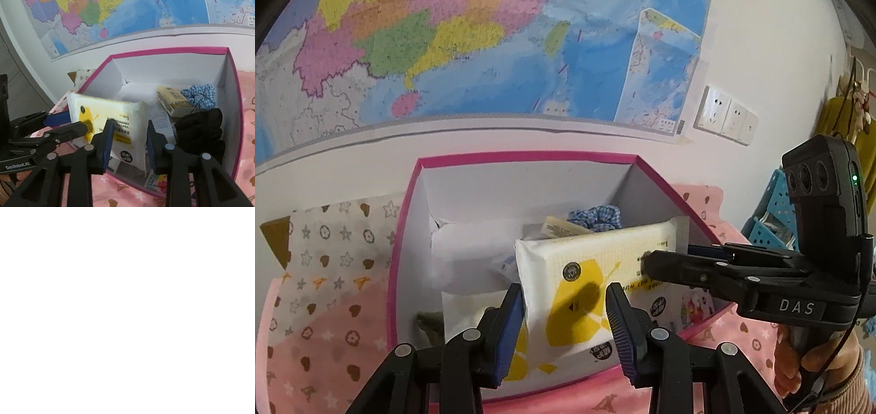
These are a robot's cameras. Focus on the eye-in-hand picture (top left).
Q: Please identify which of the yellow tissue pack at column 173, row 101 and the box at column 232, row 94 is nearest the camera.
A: the box
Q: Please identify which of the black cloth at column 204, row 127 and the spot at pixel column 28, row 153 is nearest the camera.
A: the spot at pixel column 28, row 153
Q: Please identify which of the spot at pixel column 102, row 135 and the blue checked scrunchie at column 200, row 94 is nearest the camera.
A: the spot at pixel column 102, row 135
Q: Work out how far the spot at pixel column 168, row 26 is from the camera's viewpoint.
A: approximately 215 mm
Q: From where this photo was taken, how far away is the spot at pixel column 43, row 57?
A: approximately 679 mm
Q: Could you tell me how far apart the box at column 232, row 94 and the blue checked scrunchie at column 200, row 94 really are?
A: approximately 86 mm
